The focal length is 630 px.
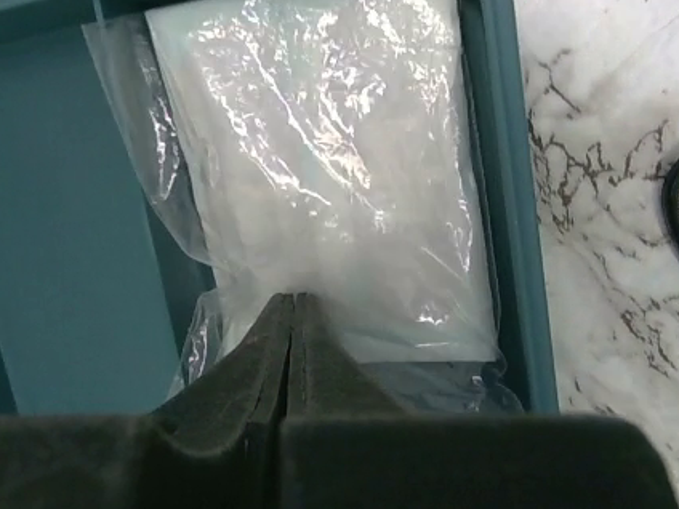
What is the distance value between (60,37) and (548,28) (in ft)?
0.38

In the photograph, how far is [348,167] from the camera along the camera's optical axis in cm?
13.6

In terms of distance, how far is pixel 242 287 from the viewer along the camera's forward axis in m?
0.15

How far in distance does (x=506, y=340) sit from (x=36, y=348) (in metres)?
0.13

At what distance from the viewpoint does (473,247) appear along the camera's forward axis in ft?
0.44

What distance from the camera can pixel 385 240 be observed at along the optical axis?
0.14 meters

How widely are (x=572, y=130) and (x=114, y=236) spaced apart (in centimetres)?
11.5

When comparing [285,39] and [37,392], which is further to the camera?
[37,392]

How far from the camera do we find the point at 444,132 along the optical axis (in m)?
0.13

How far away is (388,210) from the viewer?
0.14 metres

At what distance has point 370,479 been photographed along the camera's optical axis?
3.2 cm

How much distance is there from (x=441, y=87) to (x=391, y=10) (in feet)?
0.06

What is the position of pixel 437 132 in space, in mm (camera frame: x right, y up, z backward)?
(20, 25, -130)

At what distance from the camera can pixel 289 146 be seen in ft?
0.45

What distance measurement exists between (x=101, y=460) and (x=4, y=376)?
176 millimetres

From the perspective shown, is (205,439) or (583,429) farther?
(205,439)

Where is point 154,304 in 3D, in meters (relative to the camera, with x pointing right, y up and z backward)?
(-0.050, -0.013, -0.168)

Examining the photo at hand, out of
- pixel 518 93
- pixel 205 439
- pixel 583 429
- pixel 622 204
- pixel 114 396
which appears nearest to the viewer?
pixel 583 429

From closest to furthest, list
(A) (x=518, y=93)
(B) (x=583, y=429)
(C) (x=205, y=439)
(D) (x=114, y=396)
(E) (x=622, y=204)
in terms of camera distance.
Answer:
(B) (x=583, y=429), (C) (x=205, y=439), (A) (x=518, y=93), (E) (x=622, y=204), (D) (x=114, y=396)

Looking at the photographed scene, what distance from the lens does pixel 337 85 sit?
0.13 m

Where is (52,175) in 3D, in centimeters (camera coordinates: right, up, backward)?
(-7.6, 2.1, -16.4)

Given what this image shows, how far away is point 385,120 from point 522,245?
0.04m

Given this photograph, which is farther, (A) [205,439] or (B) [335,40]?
(B) [335,40]
